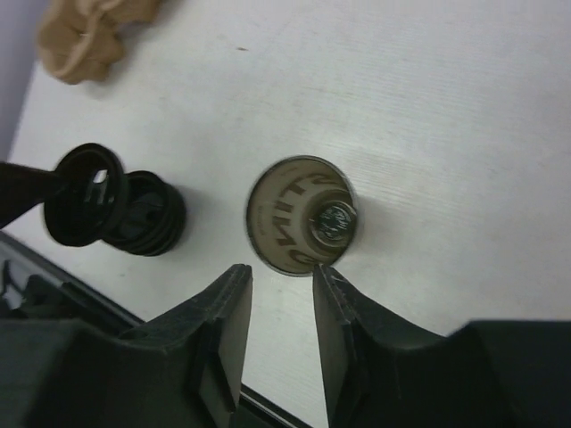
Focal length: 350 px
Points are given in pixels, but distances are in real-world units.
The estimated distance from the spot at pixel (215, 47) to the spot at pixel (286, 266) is 0.295m.
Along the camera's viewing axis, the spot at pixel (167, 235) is 0.379m out.
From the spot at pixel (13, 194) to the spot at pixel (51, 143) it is 0.315m.
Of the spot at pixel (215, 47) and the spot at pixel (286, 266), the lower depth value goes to the spot at pixel (286, 266).
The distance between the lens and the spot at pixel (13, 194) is 0.273m.
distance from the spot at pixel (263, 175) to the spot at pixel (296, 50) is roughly 0.180m
